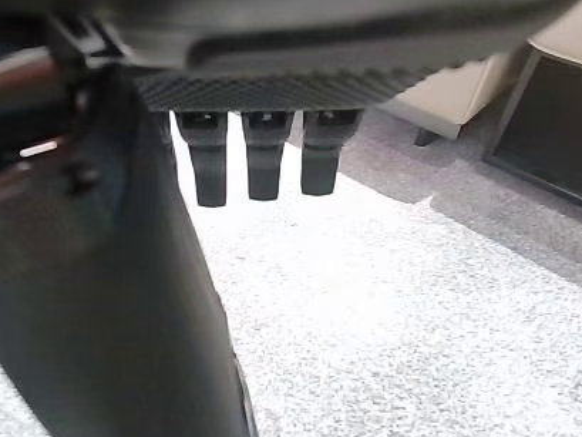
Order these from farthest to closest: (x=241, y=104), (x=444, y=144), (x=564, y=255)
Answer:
(x=444, y=144) > (x=564, y=255) > (x=241, y=104)

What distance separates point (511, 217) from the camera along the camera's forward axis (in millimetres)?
656

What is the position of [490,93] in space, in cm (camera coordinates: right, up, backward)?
(30.4, 19.4, -73.5)

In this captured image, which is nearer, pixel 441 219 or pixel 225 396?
pixel 225 396

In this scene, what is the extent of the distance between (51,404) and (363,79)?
7.7 centimetres

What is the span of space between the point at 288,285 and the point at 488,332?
0.227 meters

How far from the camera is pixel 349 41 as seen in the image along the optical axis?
5.8 centimetres

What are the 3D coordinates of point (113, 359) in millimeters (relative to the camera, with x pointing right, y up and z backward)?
(-29, -23, -67)

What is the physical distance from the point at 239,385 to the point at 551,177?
72.1 cm

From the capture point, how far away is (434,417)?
17.27 inches

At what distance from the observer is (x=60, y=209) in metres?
0.053

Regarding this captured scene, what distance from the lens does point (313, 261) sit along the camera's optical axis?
586 mm

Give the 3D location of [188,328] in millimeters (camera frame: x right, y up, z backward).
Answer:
(-19, -20, -76)

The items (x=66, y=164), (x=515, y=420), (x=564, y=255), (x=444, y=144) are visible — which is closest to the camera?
(x=66, y=164)

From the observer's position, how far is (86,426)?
7.4 cm

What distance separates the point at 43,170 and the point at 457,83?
2.358 ft

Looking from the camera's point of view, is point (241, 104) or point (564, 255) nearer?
point (241, 104)

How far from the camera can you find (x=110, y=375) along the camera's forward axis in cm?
6.9

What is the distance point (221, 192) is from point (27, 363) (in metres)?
0.086

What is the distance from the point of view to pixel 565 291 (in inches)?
22.03

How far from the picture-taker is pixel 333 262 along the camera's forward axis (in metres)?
0.584

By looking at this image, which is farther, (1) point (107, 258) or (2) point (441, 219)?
(2) point (441, 219)
